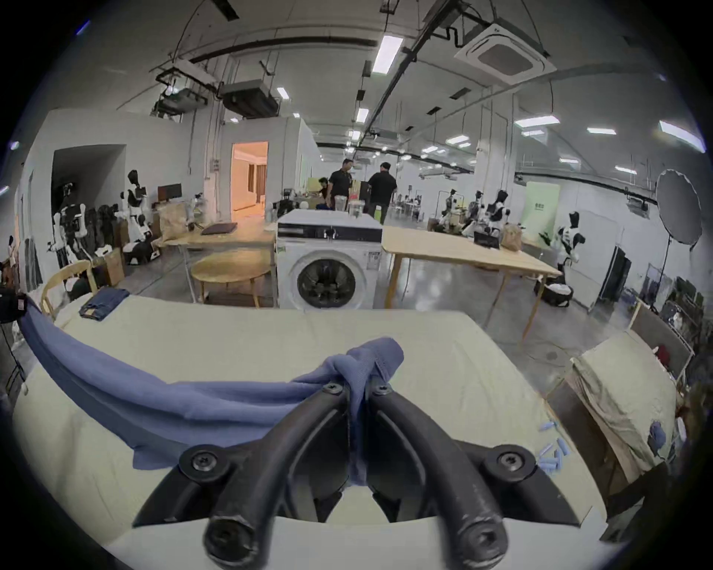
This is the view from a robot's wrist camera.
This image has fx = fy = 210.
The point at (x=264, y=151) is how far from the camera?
5.09 m
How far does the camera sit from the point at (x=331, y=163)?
6.94 m
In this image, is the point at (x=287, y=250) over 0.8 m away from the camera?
Yes
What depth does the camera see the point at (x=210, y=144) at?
3.89 m
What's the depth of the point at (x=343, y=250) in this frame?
1.13 m
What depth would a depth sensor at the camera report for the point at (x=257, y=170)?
5.63 m
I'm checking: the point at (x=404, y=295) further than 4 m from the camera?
No
